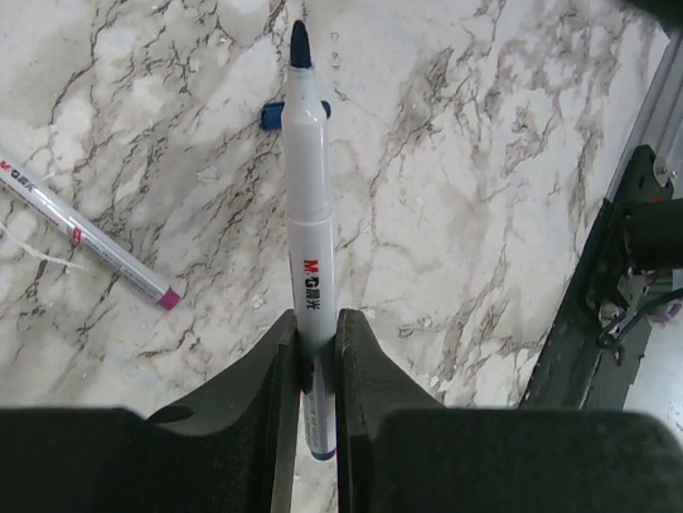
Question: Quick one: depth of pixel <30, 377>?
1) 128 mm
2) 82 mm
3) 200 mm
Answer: 3)

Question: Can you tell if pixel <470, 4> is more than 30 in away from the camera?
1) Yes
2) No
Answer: 2)

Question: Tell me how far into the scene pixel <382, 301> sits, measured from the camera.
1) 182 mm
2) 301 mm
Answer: 2)

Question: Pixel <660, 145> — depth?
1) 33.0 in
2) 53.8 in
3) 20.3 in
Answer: 3)

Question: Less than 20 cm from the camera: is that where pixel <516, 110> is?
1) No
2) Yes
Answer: 1)

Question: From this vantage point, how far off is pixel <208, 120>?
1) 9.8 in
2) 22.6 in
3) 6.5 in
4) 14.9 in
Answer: 1)

